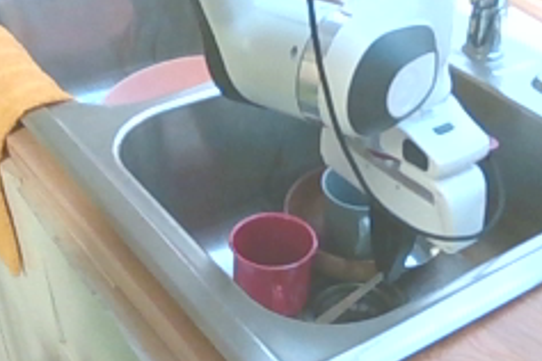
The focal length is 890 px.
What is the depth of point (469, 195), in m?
0.766
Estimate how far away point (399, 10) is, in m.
0.677
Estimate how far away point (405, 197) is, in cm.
81.5
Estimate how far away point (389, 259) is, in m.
0.889
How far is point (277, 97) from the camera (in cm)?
69.8
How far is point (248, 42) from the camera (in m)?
0.693
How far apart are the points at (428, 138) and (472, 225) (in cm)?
9.0
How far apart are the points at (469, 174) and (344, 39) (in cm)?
18.4
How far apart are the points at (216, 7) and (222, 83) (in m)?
0.076
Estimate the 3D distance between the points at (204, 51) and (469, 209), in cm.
26.2
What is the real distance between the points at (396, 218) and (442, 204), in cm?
9.6
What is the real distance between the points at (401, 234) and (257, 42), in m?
0.266
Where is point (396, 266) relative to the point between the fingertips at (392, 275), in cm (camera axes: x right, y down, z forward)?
0.3, -1.1, -2.0
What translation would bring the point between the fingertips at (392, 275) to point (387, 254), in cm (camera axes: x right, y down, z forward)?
-0.7, -2.3, -2.8
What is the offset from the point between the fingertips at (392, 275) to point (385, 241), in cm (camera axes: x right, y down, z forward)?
-1.0, -3.7, -3.4
